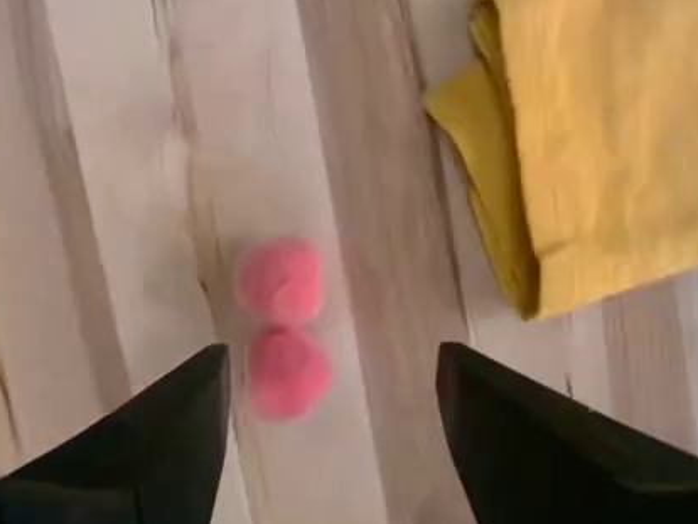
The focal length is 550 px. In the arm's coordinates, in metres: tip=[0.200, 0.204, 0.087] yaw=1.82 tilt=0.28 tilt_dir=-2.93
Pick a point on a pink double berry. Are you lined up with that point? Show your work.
Pink double berry: at (280, 326)
Where the gripper would land: (317, 307)
Gap right in the picture ≈ -0.012 m
Gap up in the picture ≈ -0.007 m
Picture right, in the arm's axes = (cos(yaw), sin(yaw)) = (cos(1.82), sin(1.82)) = (-0.247, 0.969)
Picture up, in the arm's axes = (-sin(yaw), cos(yaw)) = (-0.969, -0.247)
Move = gap right × picture right + gap up × picture up = -0.012 × (-0.247, 0.969) + (-0.007) × (-0.969, -0.247) = (0.010, -0.010) m
Goal = tip + move = (0.200, 0.204) + (0.010, -0.010) = (0.210, 0.194) m
Distance to move = √(0.010² + (-0.010)²) = 0.014 m
Lined up (within 0.02 m)? 0.014 < 0.02, so yes
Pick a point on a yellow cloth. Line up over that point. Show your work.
Yellow cloth: at (631, 120)
Where the gripper would land: (317, 307)
Gap right in the picture ≈ 0.116 m
Gap up in the picture ≈ 0.068 m
Picture right, in the arm's axes = (cos(yaw), sin(yaw)) = (cos(1.82), sin(1.82)) = (-0.247, 0.969)
Picture up, in the arm's axes = (-sin(yaw), cos(yaw)) = (-0.969, -0.247)
Move = gap right × picture right + gap up × picture up = 0.116 × (-0.247, 0.969) + 0.068 × (-0.969, -0.247) = (-0.095, 0.096) m
Goal = tip + move = (0.200, 0.204) + (-0.095, 0.096) = (0.105, 0.300) m
Distance to move = √((-0.095)² + 0.096²) = 0.135 m
Already lined up (within 0.02 m)? 0.135 ≥ 0.02, so no
